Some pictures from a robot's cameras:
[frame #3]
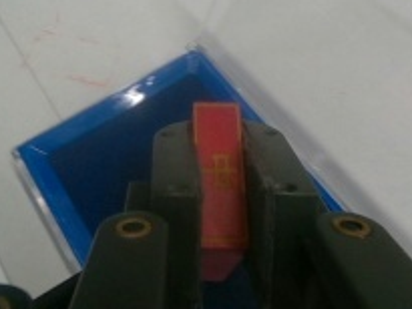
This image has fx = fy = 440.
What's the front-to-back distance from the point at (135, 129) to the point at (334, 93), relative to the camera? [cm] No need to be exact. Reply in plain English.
The depth of the point at (334, 93) exceeds that of the point at (135, 129) by 3 cm.
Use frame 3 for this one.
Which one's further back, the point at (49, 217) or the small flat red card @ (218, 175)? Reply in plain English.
Comparing how far the point at (49, 217) and the small flat red card @ (218, 175) are from the camera, the farther is the point at (49, 217).
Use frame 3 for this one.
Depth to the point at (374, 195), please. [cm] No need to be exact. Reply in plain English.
The point at (374, 195) sits 17 cm from the camera.
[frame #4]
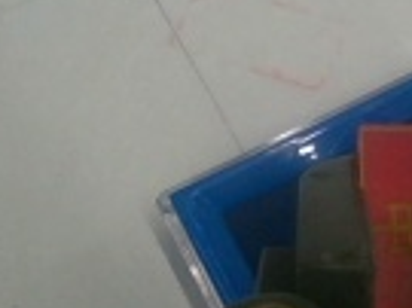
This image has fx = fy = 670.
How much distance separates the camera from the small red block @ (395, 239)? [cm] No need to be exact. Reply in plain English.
The small red block @ (395, 239) appears at a camera distance of 9 cm.
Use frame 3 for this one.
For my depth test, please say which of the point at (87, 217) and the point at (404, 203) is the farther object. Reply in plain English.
Of the point at (87, 217) and the point at (404, 203), the more distant from the viewpoint is the point at (404, 203).
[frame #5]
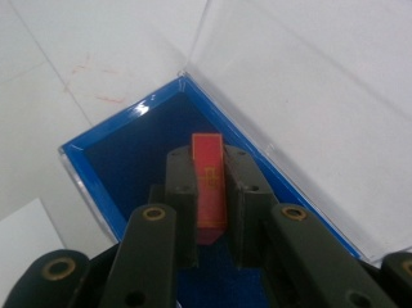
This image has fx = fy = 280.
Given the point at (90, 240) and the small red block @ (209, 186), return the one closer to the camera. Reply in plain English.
Comparing how far the point at (90, 240) and the small red block @ (209, 186) are from the camera, the nearer is the small red block @ (209, 186).
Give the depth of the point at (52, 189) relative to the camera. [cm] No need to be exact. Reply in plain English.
The point at (52, 189) has a depth from the camera of 15 cm.
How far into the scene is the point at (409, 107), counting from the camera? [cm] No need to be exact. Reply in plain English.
The picture puts the point at (409, 107) at a depth of 19 cm.
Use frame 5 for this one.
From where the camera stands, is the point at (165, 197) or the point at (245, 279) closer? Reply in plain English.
Of the two, the point at (165, 197) and the point at (245, 279), the one nearest the camera is the point at (165, 197).
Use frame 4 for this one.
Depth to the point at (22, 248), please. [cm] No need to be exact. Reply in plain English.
The z-distance from the camera to the point at (22, 248) is 16 cm.
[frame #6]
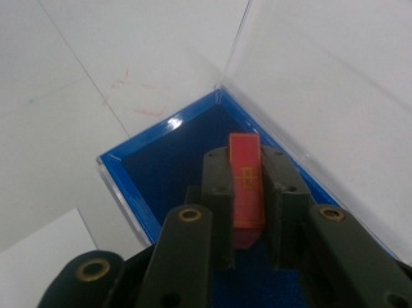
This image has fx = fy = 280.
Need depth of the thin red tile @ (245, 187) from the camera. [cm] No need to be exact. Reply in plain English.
From the look of it, the thin red tile @ (245, 187) is 9 cm from the camera.
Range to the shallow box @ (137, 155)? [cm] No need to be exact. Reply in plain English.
The distance from the camera to the shallow box @ (137, 155) is 15 cm.
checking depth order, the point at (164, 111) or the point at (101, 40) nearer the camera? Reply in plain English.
Of the point at (164, 111) and the point at (101, 40), the shallower in depth is the point at (164, 111).
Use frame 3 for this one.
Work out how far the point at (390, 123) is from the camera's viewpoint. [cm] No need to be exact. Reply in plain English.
From where the picture was taken, the point at (390, 123) is about 19 cm away.
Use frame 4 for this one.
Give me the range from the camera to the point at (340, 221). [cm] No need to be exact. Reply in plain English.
The distance between the camera and the point at (340, 221) comes out to 9 cm.
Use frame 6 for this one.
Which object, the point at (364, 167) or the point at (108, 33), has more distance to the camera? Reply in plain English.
For the point at (364, 167) versus the point at (108, 33), the deeper object is the point at (108, 33).
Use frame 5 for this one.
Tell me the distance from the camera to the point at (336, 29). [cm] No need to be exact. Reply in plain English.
Seen from the camera, the point at (336, 29) lies at a depth of 21 cm.
